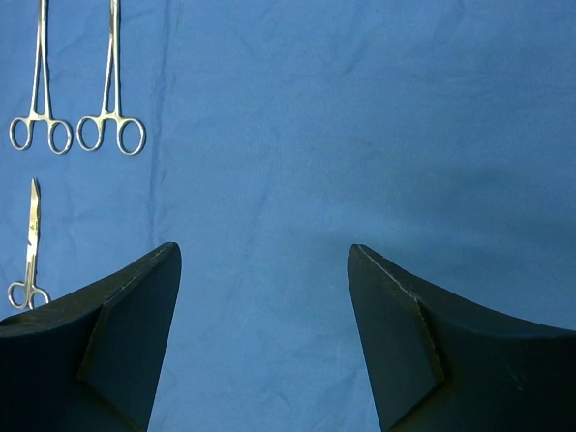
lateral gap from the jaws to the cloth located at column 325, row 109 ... right by 4.5 centimeters
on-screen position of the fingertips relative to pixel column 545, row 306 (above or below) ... above
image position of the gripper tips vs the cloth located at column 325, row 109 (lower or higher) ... lower
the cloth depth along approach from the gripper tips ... 13.5 centimeters
